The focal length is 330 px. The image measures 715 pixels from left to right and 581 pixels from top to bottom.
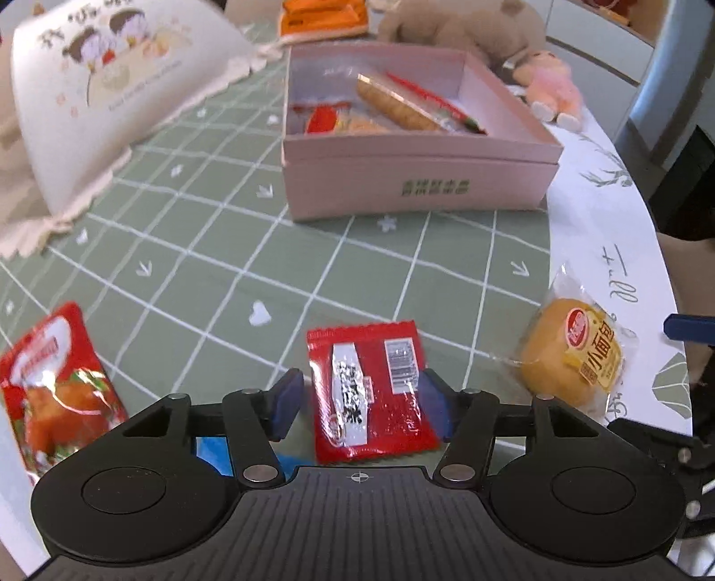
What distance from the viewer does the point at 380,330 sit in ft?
0.532

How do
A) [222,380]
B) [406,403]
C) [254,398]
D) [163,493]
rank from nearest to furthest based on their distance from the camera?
[163,493]
[254,398]
[406,403]
[222,380]

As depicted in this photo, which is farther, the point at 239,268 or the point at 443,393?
the point at 239,268

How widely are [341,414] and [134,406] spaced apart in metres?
0.125

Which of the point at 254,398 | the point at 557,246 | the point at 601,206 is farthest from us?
the point at 601,206

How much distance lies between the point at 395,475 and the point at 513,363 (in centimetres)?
14.5

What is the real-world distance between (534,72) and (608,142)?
0.145 metres

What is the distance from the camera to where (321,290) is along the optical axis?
0.202 meters

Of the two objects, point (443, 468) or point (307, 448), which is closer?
point (443, 468)

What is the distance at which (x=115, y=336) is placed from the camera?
0.178 metres

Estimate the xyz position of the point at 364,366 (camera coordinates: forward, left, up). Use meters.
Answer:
(0.154, -0.002, -0.033)

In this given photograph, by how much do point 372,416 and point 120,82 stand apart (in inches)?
16.56

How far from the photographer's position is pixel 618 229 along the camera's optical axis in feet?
0.810

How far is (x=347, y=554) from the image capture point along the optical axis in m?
0.042

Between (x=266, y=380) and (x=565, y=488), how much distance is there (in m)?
0.153

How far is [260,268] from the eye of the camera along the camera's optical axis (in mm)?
209

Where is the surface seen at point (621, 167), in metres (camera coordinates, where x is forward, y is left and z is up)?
(0.302, -0.333, 0.163)

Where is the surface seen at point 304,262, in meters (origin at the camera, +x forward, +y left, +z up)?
(0.212, 0.035, 0.022)

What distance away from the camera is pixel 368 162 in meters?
0.192

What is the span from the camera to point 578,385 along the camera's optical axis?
0.470ft

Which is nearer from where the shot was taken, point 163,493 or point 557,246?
point 163,493

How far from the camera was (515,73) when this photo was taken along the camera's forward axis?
346 millimetres

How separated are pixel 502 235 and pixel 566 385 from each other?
0.125 meters
